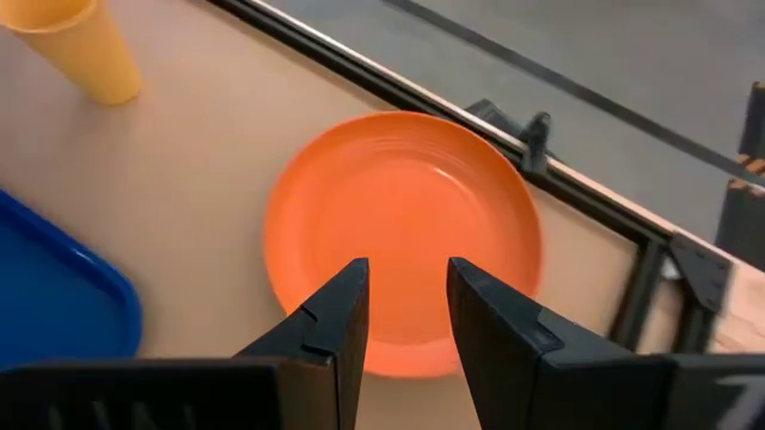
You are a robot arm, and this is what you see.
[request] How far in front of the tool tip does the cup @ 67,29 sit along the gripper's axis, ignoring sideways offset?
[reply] 25.9 cm
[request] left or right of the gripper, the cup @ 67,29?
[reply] left
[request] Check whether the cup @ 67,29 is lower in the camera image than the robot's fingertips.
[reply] no
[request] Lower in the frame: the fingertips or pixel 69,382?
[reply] pixel 69,382
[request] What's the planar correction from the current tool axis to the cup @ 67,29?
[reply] left: 27.4 cm, up: 8.7 cm
